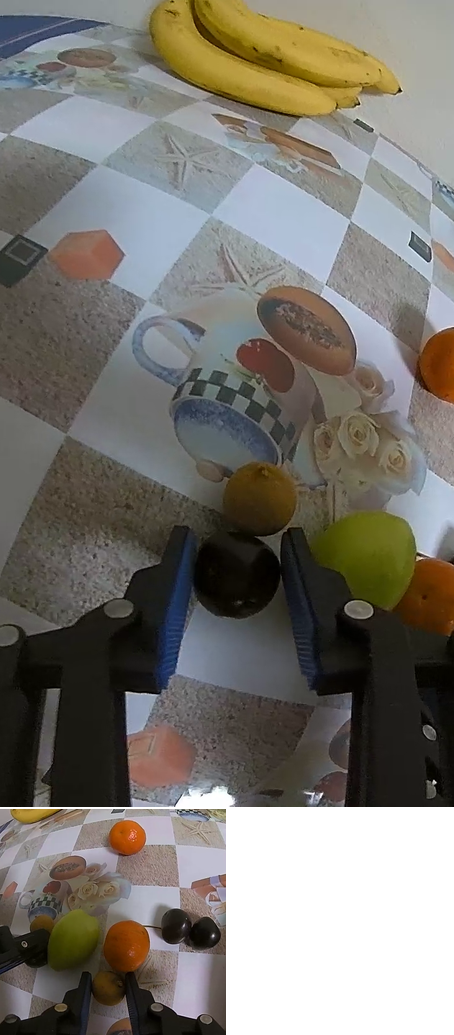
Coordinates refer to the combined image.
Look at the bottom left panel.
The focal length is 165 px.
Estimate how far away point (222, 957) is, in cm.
11.1
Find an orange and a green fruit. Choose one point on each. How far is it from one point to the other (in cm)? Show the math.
Orange: pixel (126, 945), depth ≈ 10.9 cm
Green fruit: pixel (73, 939), depth ≈ 12.0 cm
Offset across the image ≈ 3.8 cm
Depth offset = 12.0 − 10.9 = 1.1 cm
Total distance = √(offset across the image² + depth offset²) = √(3.8² + 1.1²) = 4.0 cm
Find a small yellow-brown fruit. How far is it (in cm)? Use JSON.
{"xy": [108, 988], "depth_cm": 11.3}
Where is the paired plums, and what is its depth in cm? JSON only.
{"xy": [190, 930], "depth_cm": 11.0}
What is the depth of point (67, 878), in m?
0.187
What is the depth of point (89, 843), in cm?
19.7
